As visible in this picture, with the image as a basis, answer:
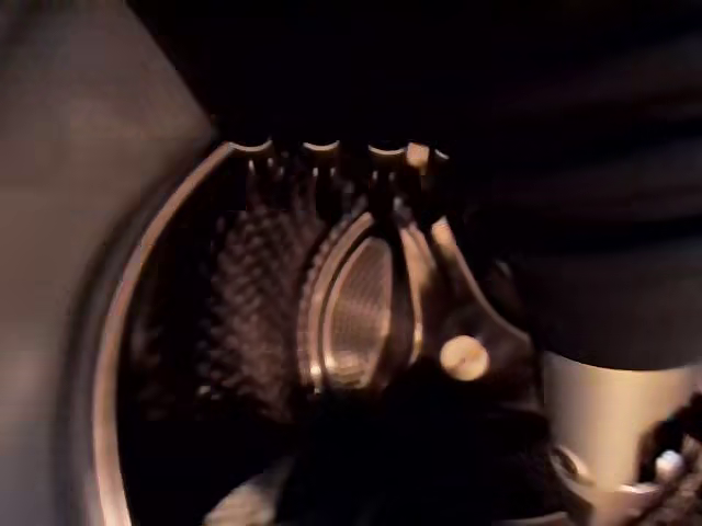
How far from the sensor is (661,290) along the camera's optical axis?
0.05m

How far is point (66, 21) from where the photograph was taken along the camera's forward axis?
0.09 metres

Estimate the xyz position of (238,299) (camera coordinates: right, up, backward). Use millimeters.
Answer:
(-46, -9, -127)

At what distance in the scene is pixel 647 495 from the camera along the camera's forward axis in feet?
0.21

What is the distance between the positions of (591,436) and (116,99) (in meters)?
0.14

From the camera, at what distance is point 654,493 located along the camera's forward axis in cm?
6.4

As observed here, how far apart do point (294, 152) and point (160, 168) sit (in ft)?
0.14

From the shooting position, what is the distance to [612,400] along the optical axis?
6.4cm

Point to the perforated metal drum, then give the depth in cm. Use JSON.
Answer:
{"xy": [251, 285], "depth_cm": 13.1}

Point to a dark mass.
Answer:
(417,449)

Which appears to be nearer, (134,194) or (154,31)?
(154,31)

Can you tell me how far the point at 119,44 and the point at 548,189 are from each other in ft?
0.32

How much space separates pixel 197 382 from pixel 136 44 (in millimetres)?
89

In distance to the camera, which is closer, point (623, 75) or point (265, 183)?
point (623, 75)

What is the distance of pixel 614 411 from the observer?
0.07 m

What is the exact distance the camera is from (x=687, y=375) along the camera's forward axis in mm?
61

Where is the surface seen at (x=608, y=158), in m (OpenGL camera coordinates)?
(0.037, 0.017, -0.049)

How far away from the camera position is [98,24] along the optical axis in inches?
3.46

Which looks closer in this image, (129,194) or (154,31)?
(154,31)
